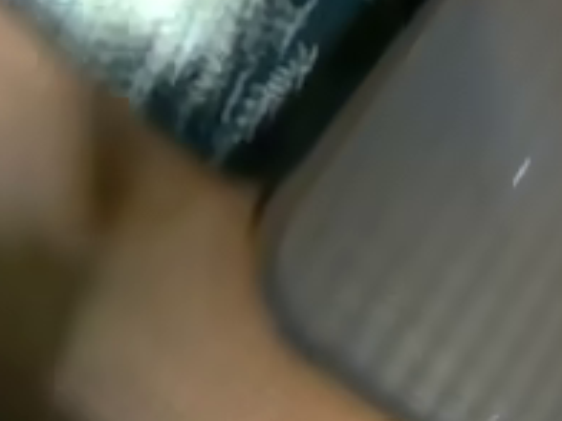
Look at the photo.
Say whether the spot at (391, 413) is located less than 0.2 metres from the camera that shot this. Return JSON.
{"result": false}
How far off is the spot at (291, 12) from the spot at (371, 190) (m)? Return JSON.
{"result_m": 0.077}
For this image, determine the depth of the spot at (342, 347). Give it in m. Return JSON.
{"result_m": 0.373}
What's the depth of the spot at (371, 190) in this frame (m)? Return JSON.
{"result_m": 0.376}
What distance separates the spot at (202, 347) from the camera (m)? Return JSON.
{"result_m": 0.356}
